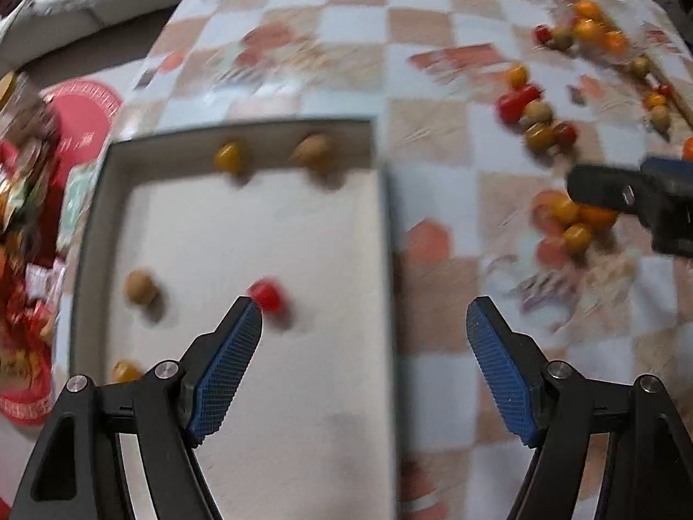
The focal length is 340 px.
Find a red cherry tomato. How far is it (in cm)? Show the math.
Position in the image: (264, 291)
Opposite edges: (255, 282), (281, 310)
Size in the image = √((281 - 255)² + (310 - 282)²) = 38 px
True size ≈ 2.1 cm
Distance from the camera = focal length · true size / size in the image = 340 · 2.1 / 38 = 18.8 cm
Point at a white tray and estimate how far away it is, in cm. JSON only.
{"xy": [301, 462], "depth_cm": 15.7}
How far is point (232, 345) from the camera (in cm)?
8.8
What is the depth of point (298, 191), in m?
0.226
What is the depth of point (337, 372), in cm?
18.1
